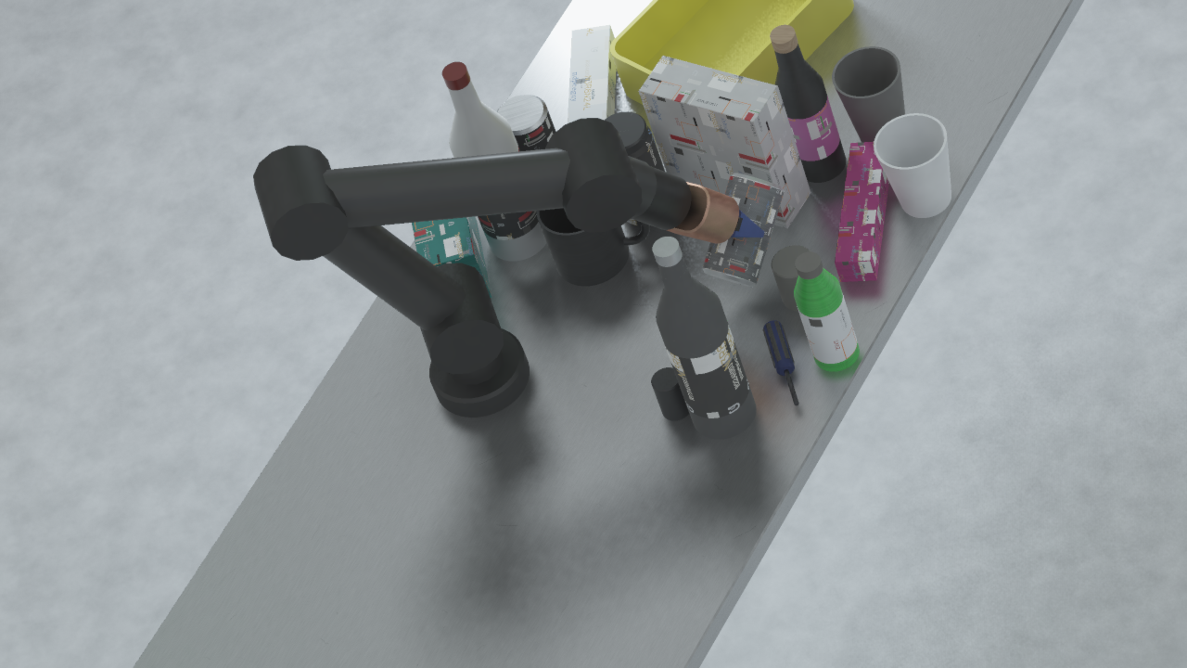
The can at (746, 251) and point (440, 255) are 38 centimeters apart.
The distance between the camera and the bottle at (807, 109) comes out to 501 centimeters.
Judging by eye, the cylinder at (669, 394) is 489 centimeters from the camera.
